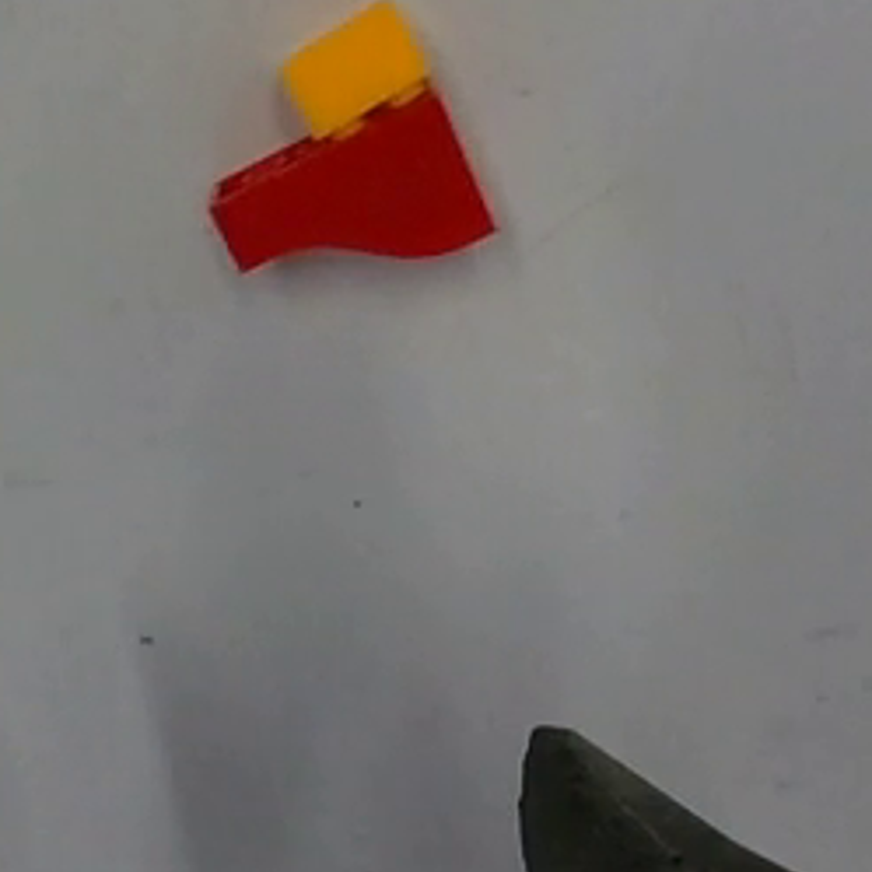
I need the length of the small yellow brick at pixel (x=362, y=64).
1.6 centimetres
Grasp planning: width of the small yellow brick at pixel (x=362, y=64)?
1.0 centimetres
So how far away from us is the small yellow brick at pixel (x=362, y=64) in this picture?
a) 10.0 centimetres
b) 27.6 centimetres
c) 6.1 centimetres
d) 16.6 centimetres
d) 16.6 centimetres
